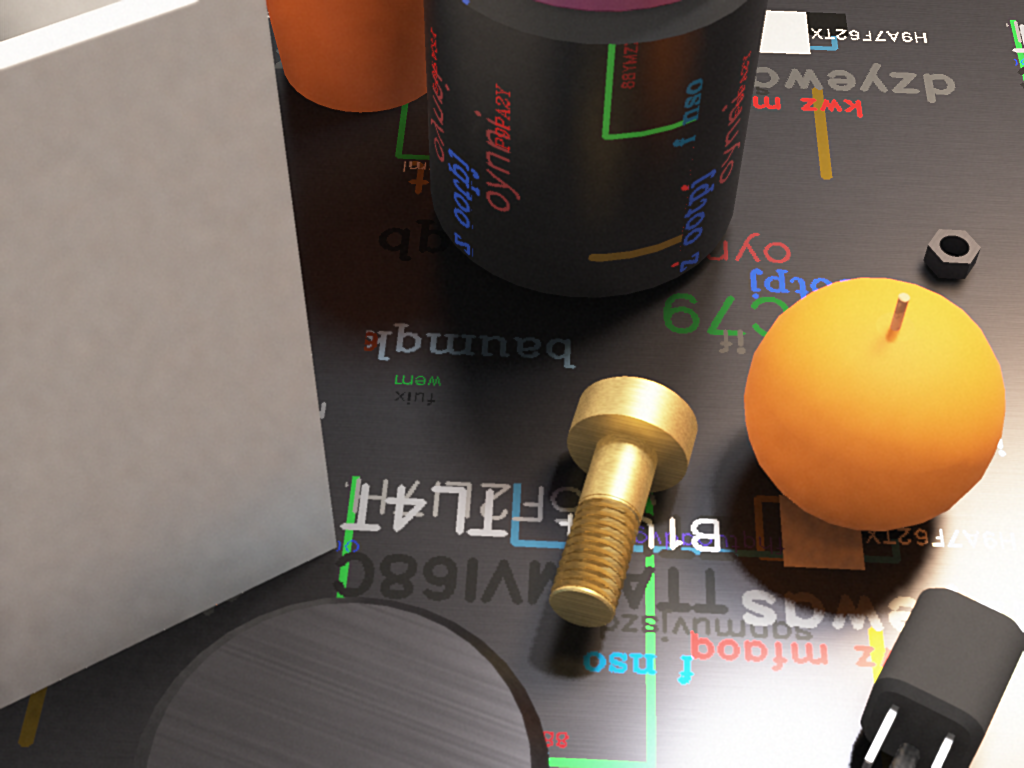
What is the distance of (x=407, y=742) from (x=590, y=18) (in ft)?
0.554

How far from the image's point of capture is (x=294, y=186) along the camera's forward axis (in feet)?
1.578

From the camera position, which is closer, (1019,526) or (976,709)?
(976,709)

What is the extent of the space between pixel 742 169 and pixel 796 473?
0.137 m

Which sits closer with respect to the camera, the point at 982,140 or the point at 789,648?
the point at 789,648

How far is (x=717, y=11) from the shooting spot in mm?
385

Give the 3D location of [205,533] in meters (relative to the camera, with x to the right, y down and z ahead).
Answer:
(-0.069, 0.034, 0.369)

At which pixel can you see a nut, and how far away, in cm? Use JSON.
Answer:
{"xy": [955, 246], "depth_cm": 46.5}

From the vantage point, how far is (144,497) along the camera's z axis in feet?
1.141

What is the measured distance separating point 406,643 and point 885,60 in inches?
10.81

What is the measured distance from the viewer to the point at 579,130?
400mm

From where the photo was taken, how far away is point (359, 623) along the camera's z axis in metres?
0.348

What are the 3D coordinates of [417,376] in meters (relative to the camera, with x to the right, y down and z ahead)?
(-0.025, -0.002, 0.436)

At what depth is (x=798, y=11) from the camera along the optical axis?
1.755ft

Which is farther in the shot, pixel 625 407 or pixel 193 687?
pixel 625 407

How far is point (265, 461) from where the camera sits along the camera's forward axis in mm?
362

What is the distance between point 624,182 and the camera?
0.414 metres

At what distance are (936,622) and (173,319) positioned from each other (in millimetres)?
175
